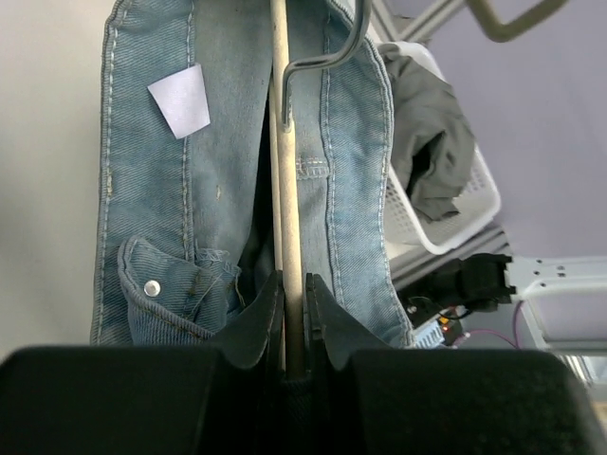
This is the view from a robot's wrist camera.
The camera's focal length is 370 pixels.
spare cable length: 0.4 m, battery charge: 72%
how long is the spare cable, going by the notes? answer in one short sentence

the spare cable is 0.4 m long.

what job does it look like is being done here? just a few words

handling a denim garment on a hanger

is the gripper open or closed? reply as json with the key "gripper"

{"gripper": "closed"}

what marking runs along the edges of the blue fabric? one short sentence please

lines of pale stitching run along its edges.

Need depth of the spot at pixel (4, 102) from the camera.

0.392 meters.

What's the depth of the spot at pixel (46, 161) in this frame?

0.400 meters.

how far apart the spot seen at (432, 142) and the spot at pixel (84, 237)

0.478 meters.

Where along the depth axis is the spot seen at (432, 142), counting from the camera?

0.552 meters.

